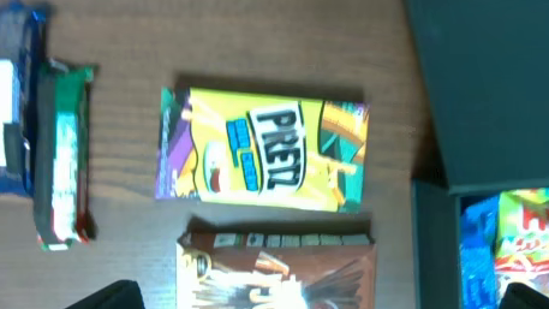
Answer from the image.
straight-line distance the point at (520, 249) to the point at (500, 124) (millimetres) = 109
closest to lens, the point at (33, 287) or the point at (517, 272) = point at (517, 272)
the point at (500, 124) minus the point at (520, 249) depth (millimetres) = -40
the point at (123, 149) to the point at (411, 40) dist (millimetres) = 240
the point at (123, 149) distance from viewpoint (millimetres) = 315
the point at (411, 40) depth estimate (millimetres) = 298
